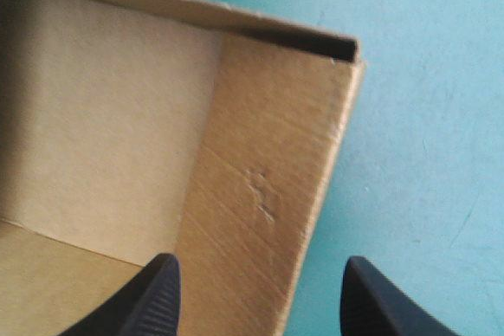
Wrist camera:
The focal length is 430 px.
Determine whether the box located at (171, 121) is within 40 centimeters of the end-effector fingertips. -> Yes
